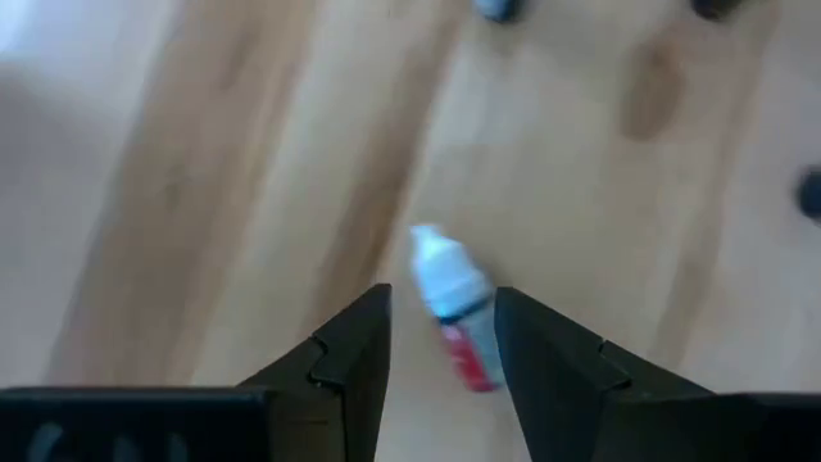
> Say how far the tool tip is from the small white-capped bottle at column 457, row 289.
1.0cm
